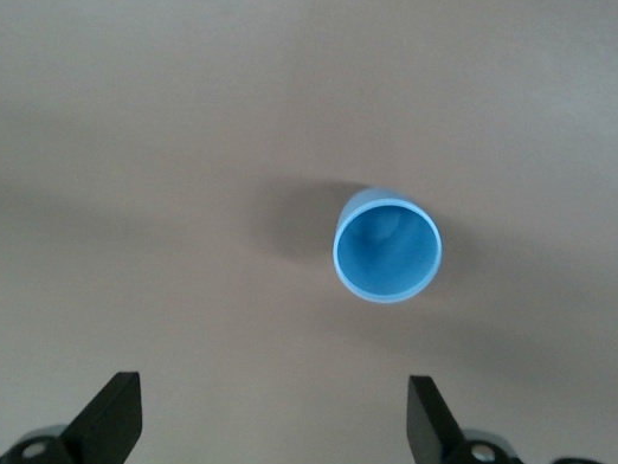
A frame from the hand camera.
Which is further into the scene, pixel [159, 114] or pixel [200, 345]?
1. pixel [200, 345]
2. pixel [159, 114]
1. pixel [200, 345]
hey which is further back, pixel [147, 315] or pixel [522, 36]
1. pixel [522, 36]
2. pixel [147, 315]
2. pixel [147, 315]
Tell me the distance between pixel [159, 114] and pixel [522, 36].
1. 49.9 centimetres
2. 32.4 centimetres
2. 32.4 centimetres
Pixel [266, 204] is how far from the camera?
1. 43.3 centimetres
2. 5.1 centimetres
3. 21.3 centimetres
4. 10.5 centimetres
1. 43.3 centimetres
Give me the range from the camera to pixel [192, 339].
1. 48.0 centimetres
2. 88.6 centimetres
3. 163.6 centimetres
1. 48.0 centimetres
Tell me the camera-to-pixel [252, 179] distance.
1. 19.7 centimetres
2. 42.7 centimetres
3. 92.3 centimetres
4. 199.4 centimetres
2. 42.7 centimetres
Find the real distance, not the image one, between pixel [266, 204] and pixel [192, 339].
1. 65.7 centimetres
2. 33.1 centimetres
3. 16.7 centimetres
3. 16.7 centimetres
